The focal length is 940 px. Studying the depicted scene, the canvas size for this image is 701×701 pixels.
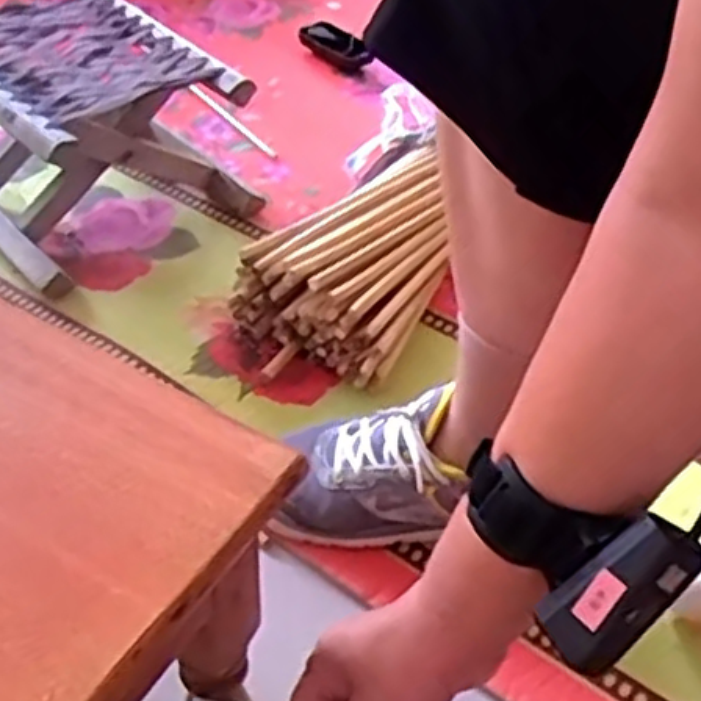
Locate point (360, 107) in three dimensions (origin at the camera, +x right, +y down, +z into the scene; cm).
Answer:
(1.2, -29.3, 113.5)

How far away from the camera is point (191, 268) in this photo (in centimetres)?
88.1

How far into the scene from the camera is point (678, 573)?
39.1 centimetres

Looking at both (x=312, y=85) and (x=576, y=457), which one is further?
(x=312, y=85)

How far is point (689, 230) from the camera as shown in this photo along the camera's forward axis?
0.348m

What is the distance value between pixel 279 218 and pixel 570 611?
0.625 metres

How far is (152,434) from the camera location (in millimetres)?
455

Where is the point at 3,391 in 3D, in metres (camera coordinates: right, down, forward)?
(-0.175, 0.021, 0.466)

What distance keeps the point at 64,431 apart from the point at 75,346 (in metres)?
0.059

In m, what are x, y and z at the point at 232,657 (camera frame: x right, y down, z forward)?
(-0.066, 0.172, 0.526)

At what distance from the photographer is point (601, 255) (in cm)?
38.3

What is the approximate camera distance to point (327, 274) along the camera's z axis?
0.752 meters

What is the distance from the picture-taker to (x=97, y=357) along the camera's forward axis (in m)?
0.486

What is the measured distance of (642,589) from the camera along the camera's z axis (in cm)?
39.1

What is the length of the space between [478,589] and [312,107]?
0.797 metres

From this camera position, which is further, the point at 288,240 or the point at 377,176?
the point at 377,176

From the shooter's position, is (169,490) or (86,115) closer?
(169,490)

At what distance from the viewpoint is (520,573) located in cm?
43.5

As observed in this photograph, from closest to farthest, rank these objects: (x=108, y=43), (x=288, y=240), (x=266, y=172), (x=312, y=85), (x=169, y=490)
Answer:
(x=169, y=490)
(x=288, y=240)
(x=108, y=43)
(x=266, y=172)
(x=312, y=85)

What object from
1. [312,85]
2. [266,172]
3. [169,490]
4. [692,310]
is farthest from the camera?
[312,85]

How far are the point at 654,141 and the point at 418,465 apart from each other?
0.318m

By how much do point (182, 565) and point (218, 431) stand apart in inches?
3.01

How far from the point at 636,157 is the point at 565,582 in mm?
178
